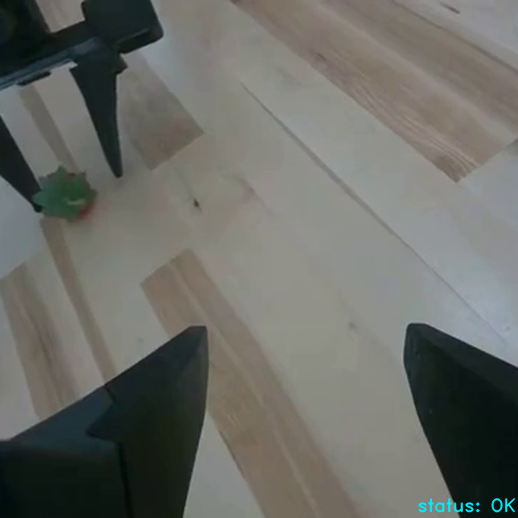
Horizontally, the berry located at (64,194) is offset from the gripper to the left.
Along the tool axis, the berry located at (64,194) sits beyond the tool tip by 8.6 inches.
